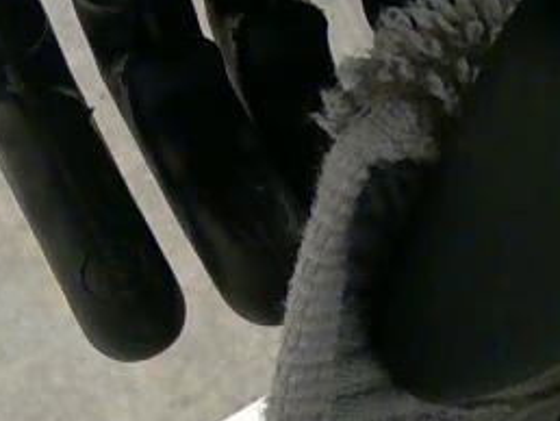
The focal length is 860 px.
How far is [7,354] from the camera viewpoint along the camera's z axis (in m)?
0.650

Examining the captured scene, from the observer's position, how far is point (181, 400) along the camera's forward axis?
67.2 centimetres

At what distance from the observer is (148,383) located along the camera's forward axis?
0.668 m

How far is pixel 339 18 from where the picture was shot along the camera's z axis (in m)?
0.690

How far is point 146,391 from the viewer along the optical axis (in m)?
0.668

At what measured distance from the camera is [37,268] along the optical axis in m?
0.654

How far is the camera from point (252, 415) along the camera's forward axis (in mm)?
653
